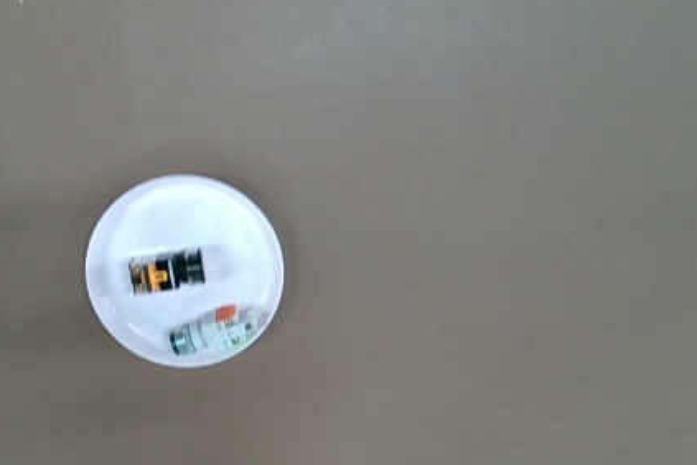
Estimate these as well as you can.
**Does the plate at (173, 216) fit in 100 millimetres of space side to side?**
no

